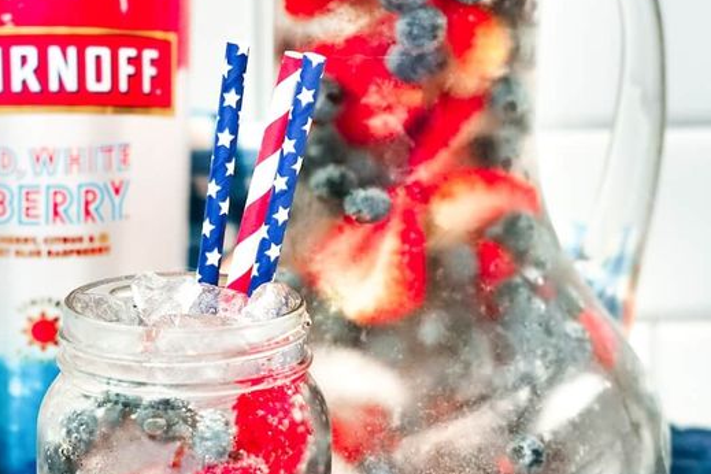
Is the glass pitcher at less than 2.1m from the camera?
yes
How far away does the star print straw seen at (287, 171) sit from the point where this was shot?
approx. 0.825m
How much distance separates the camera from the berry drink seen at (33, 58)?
approx. 0.944m
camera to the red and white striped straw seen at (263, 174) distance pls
approx. 0.831m
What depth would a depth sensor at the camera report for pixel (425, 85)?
approx. 0.878m
